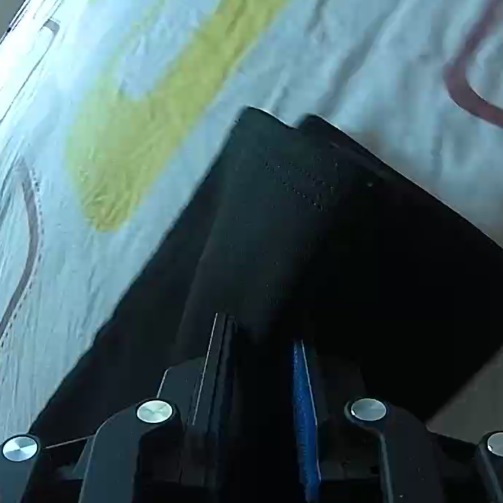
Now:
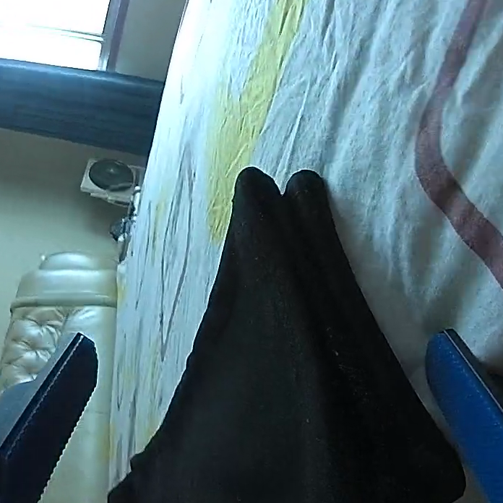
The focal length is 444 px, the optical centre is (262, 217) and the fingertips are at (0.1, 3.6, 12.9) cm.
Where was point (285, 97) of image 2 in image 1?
[250, 77]
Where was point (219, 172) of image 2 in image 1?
[106, 163]
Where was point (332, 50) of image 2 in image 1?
[325, 41]
